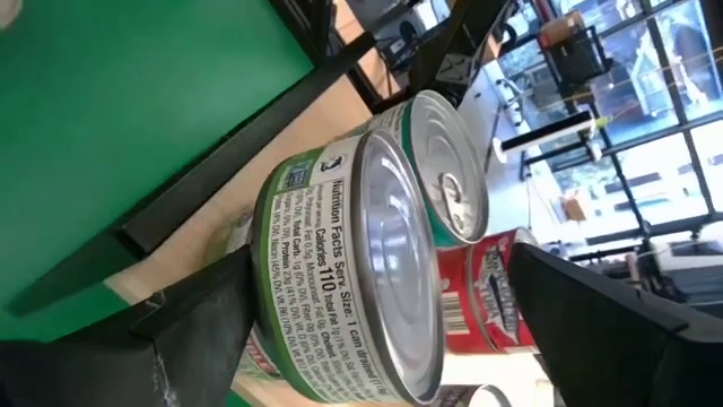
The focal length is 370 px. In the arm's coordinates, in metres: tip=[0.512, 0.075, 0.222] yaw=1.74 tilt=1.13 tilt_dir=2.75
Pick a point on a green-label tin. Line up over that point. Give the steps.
Green-label tin: at (338, 282)
Spot straight below the gripper: (395, 263)
Error right in the picture: about -0.022 m
Error up in the picture: about -0.010 m
Picture right, in the arm's axes = (cos(yaw), sin(yaw)) = (cos(1.74), sin(1.74)) = (-0.168, 0.986)
Picture up, in the arm's axes = (-sin(yaw), cos(yaw)) = (-0.986, -0.168)
Move = error right * picture right + error up * picture up = -0.022 * (-0.168, 0.986) + (-0.010) * (-0.986, -0.168) = (0.014, -0.020) m
Target = tip + move = (0.512, 0.075) + (0.014, -0.020) = (0.526, 0.055) m
Distance to move = sqrt(0.014^2 + (-0.020)^2) = 0.024 m
Lined up to begin with (within 0.02 m)? 0.024 >= 0.02, so no
